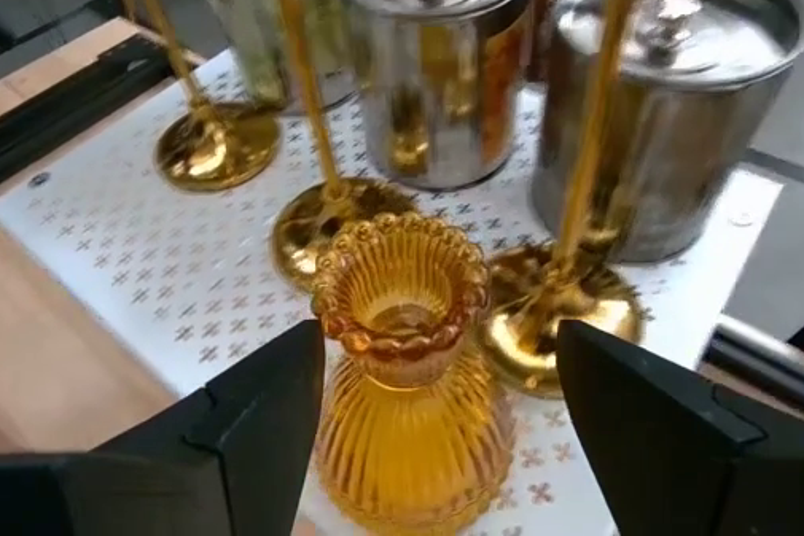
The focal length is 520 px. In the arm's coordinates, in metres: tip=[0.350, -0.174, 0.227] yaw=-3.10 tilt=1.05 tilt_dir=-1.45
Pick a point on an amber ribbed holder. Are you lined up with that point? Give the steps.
Amber ribbed holder: at (414, 433)
Spot straight below the gripper: (464, 414)
Gap right in the picture ≈ -0.013 m
Gap up in the picture ≈ -0.004 m
Picture right, in the arm's axes = (cos(yaw), sin(yaw)) = (cos(-3.10), sin(-3.10)) = (-0.999, -0.042)
Picture up, in the arm's axes = (-sin(yaw), cos(yaw)) = (0.042, -0.999)
Move = gap right × picture right + gap up × picture up = -0.013 × (-0.999, -0.042) + (-0.004) × (0.042, -0.999) = (0.013, 0.005) m
Goal = tip + move = (0.350, -0.174) + (0.013, 0.005) = (0.363, -0.169) m
Distance to move = √(0.013² + 0.005²) = 0.014 m
Lined up (within 0.02 m)? 0.014 < 0.02, so yes
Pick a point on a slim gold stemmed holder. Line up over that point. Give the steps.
Slim gold stemmed holder: at (556, 283)
Spot straight below the gripper: (464, 414)
Gap right in the picture ≈ 0.035 m
Gap up in the picture ≈ 0.052 m
Picture right, in the arm's axes = (cos(yaw), sin(yaw)) = (cos(-3.10), sin(-3.10)) = (-0.999, -0.042)
Picture up, in the arm's axes = (-sin(yaw), cos(yaw)) = (0.042, -0.999)
Move = gap right × picture right + gap up × picture up = 0.035 × (-0.999, -0.042) + 0.052 × (0.042, -0.999) = (-0.033, -0.053) m
Goal = tip + move = (0.350, -0.174) + (-0.033, -0.053) = (0.317, -0.227) m
Distance to move = √((-0.033)² + (-0.053)²) = 0.062 m
Lined up before moving (within 0.02 m)? 0.062 ≥ 0.02, so no
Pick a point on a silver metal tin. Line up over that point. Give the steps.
Silver metal tin: at (440, 26)
Spot straight below the gripper: (464, 414)
Gap right in the picture ≈ 0.003 m
Gap up in the picture ≈ 0.122 m
Picture right, in the arm's axes = (cos(yaw), sin(yaw)) = (cos(-3.10), sin(-3.10)) = (-0.999, -0.042)
Picture up, in the arm's axes = (-sin(yaw), cos(yaw)) = (0.042, -0.999)
Move = gap right × picture right + gap up × picture up = 0.003 × (-0.999, -0.042) + 0.122 × (0.042, -0.999) = (0.002, -0.122) m
Goal = tip + move = (0.350, -0.174) + (0.002, -0.122) = (0.352, -0.296) m
Distance to move = √(0.002² + (-0.122)²) = 0.122 m
Lined up before moving (within 0.02 m)? 0.122 ≥ 0.02, so no
